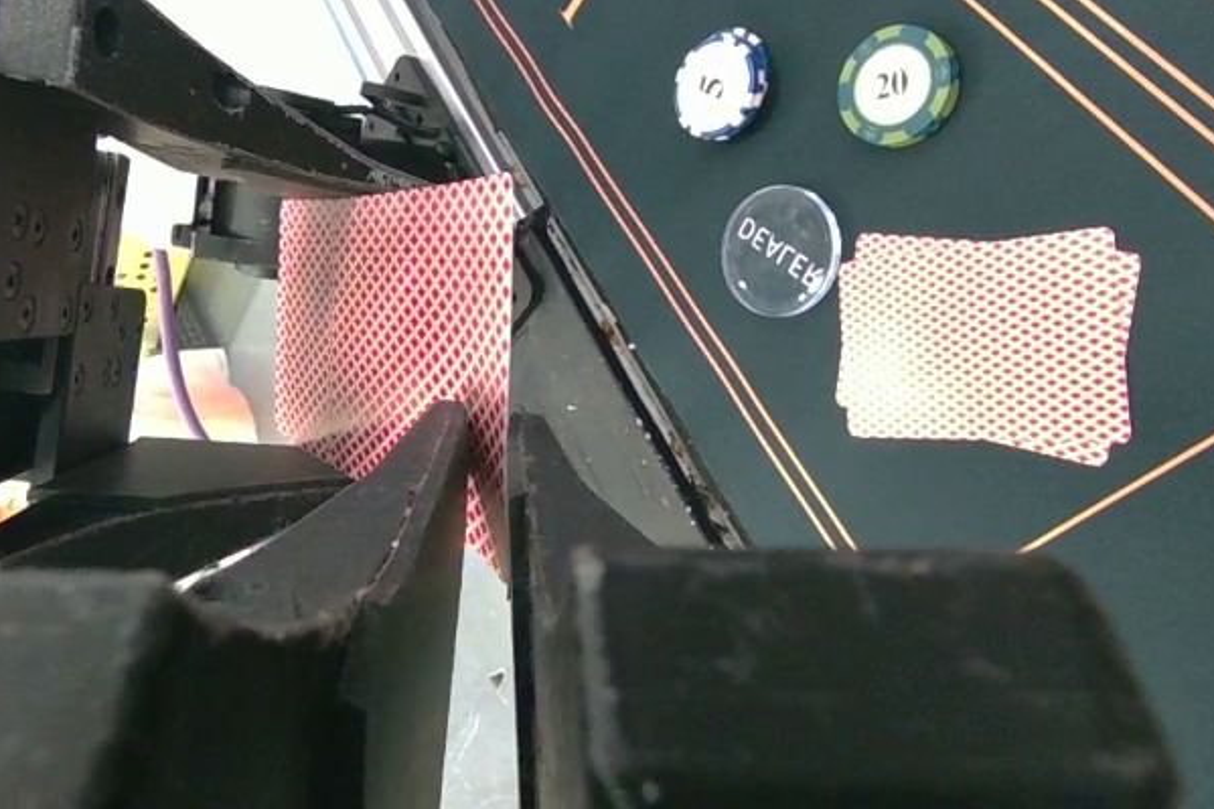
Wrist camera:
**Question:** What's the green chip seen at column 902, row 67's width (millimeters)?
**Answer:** Approximately 39mm

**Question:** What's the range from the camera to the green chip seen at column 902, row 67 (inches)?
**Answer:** Approximately 11.5in

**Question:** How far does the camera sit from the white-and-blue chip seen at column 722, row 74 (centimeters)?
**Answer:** Approximately 34.2cm

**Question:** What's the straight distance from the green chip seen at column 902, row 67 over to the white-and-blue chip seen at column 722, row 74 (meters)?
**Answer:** Approximately 0.072m

